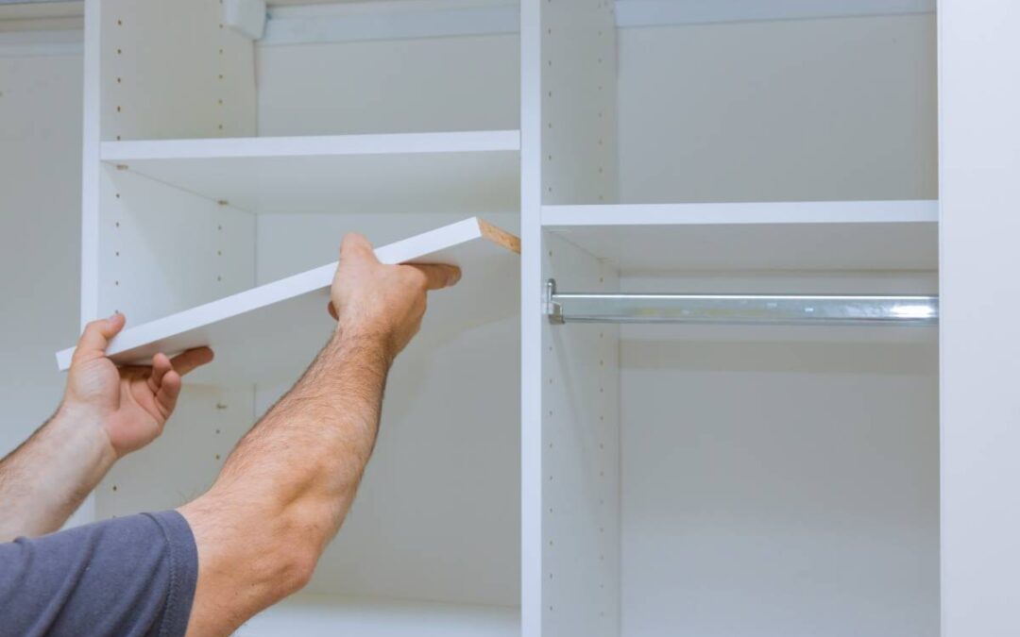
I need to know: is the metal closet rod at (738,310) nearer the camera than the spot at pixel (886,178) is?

Yes

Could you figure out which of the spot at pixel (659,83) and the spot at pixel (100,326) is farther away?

The spot at pixel (659,83)

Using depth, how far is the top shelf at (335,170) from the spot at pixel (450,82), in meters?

Approx. 0.33 meters

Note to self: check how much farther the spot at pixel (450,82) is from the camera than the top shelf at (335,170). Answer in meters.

Approx. 0.29 meters

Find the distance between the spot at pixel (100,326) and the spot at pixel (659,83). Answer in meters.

Approx. 0.71 meters

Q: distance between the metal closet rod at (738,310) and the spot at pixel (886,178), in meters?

Approx. 0.37 meters

